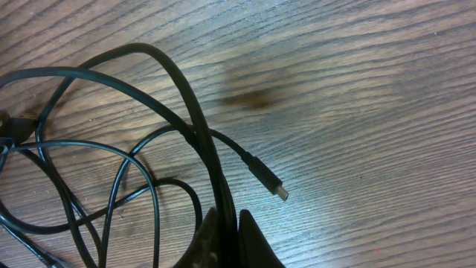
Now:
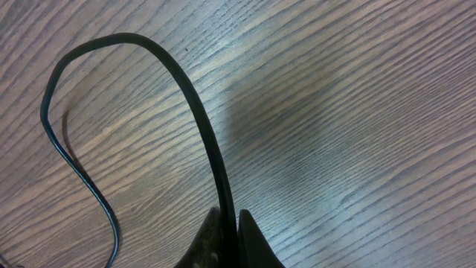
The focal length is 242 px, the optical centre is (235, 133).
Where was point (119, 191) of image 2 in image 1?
[245, 120]
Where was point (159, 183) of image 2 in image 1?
[299, 123]
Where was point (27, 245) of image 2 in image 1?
[102, 153]
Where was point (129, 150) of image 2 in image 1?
[281, 72]
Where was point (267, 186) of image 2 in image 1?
[420, 161]
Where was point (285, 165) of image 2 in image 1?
[454, 144]
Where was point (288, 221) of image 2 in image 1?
[421, 205]
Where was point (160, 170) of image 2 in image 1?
[307, 109]
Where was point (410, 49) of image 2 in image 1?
out of view
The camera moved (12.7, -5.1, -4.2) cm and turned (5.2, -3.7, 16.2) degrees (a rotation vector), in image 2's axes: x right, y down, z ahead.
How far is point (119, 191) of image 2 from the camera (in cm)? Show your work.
In image 1: (245, 120)
Lens distortion: small
With the camera's turn undone = (245, 120) rotated by (-5.2, 3.7, -16.2) degrees = (260, 137)
Shift in x = 260 - 119 = 141 px
Pixels from centre = 260 - 235 = 25 px
Depth = (focal length * move right - pixels from centre * move ahead) / shift = (242 * 12.7 - 25 * (-4.2)) / 141 = (3073.4 - (-105)) / 141 = 3178.4 / 141 = 22.5 cm
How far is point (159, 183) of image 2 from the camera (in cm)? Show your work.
In image 1: (299, 123)
Lens distortion: small
With the camera's turn undone = (299, 123) rotated by (-5.2, 3.7, -16.2) degrees = (313, 125)
Shift in x = 313 - 159 = 154 px
Pixels from centre = 313 - 235 = 78 px
Depth = (focal length * move right - pixels from centre * move ahead) / shift = (242 * 12.7 - 78 * (-4.2)) / 154 = (3073.4 - (-327.6)) / 154 = 3401 / 154 = 22.1 cm
